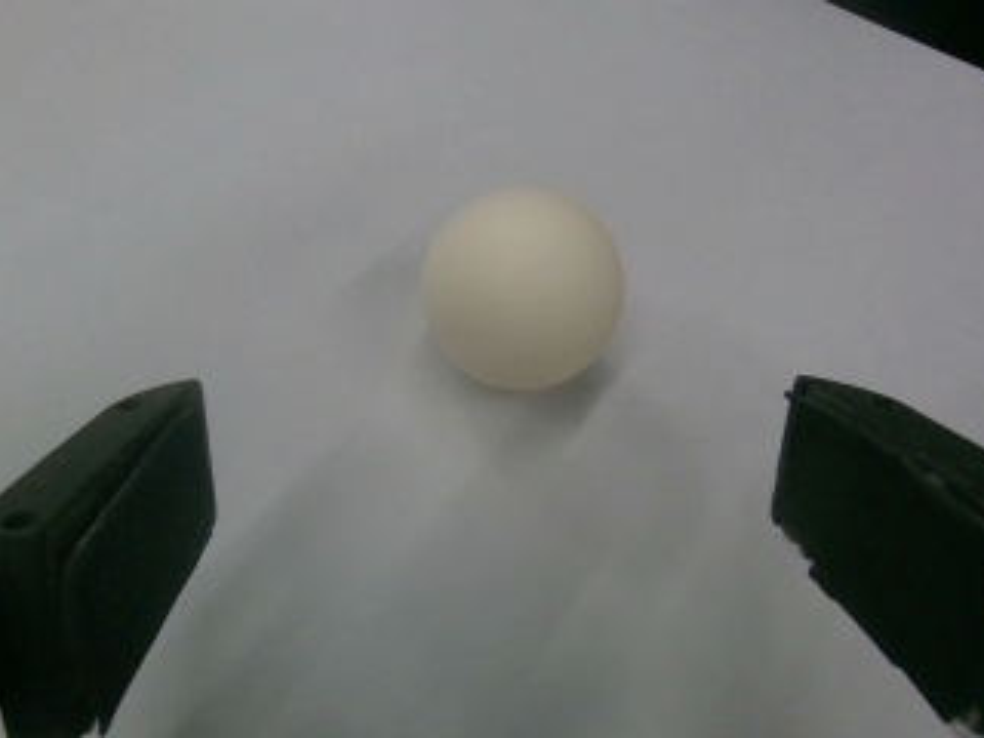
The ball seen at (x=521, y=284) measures 4 centimetres across.
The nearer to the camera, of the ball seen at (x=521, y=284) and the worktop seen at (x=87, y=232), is the ball.
